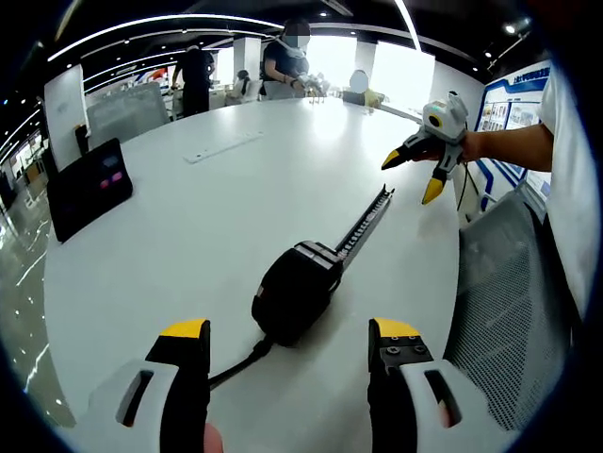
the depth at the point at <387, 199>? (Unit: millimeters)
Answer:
345 millimeters
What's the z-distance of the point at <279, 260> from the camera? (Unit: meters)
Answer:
0.14 meters
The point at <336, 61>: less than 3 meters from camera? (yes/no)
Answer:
no
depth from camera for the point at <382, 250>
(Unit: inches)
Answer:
11 inches
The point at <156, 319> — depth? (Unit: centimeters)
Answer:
17 centimeters
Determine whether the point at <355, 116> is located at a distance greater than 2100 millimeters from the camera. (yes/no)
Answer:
no
